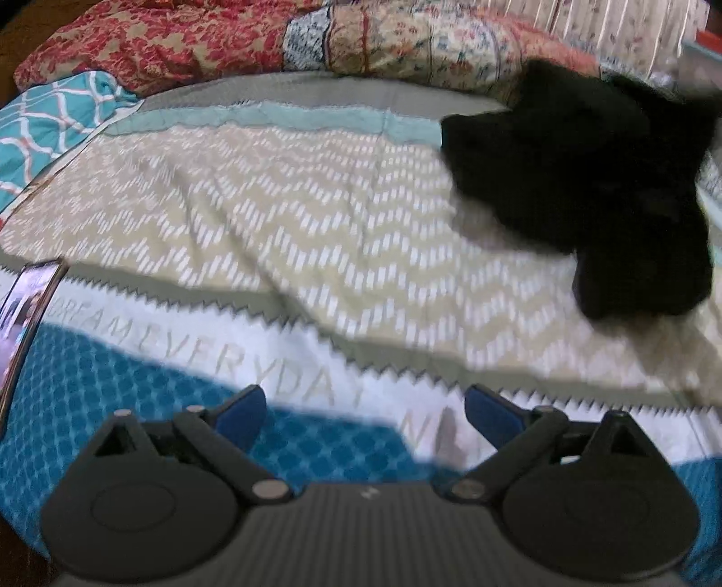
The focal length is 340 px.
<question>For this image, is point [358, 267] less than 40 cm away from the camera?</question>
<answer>Yes</answer>
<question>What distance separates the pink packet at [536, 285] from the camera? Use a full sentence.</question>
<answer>No pink packet in view, so I can't say.</answer>
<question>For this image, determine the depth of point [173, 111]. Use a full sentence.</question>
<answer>The picture puts point [173, 111] at a depth of 37.4 cm.</answer>
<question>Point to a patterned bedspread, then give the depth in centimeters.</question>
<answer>[279, 217], 21.7 cm</answer>
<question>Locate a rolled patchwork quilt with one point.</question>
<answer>[316, 41]</answer>
